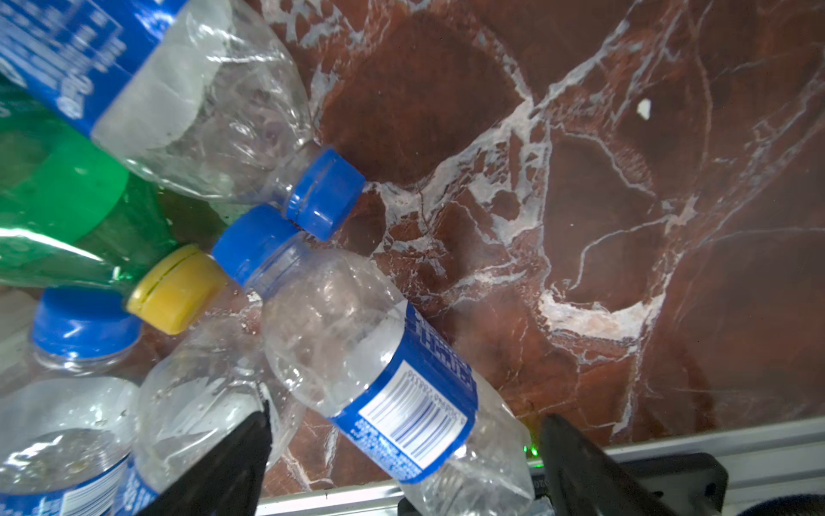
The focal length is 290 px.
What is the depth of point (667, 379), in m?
0.16
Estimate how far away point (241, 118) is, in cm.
9.3
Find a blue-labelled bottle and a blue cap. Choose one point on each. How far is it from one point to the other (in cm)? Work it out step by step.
Blue-labelled bottle: at (359, 385), depth ≈ 9.1 cm
Blue cap: at (331, 185), depth ≈ 10.3 cm
Offset across the image ≈ 6.2 cm
Depth offset = 10.3 - 9.1 = 1.2 cm
Distance = √(offset across the image² + depth offset²) = √(6.2² + 1.2²) = 6.3 cm
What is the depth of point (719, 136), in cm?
12.5
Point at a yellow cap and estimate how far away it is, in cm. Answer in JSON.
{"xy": [173, 294], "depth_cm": 10.5}
